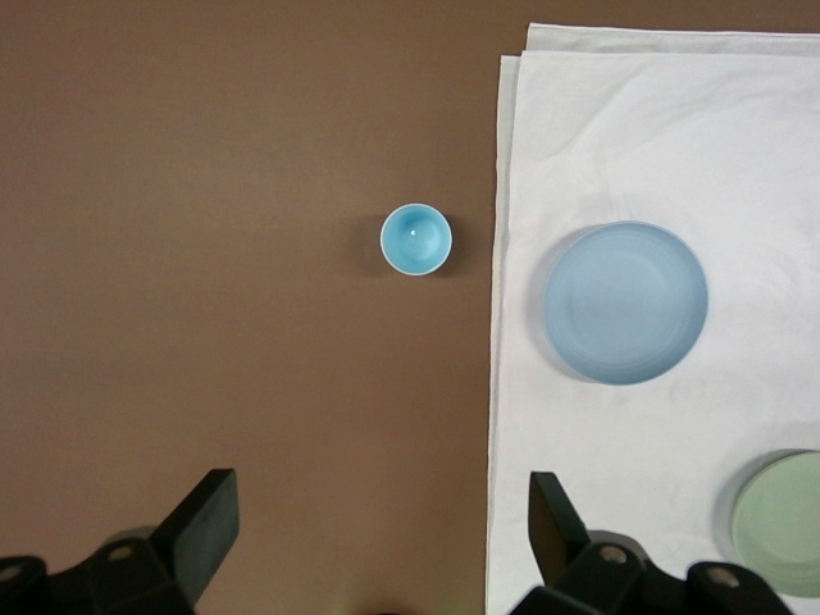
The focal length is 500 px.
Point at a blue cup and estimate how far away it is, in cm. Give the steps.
Pixel: (417, 236)
Edges: (381, 239), (451, 239)
Apparent size = 451 - 381 = 70 px
True size: about 8.1 cm
Depth = focal length * true size / apparent size = 500 * 8.1 / 70 = 57.9 cm
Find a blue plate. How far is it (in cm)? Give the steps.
Pixel: (624, 294)
Edges: (543, 303), (707, 303)
Apparent size = 707 - 543 = 164 px
True size: about 19.9 cm
Depth = focal length * true size / apparent size = 500 * 19.9 / 164 = 60.7 cm
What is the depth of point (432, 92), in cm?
59.3
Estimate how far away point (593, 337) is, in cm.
61.4
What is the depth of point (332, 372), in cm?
64.4
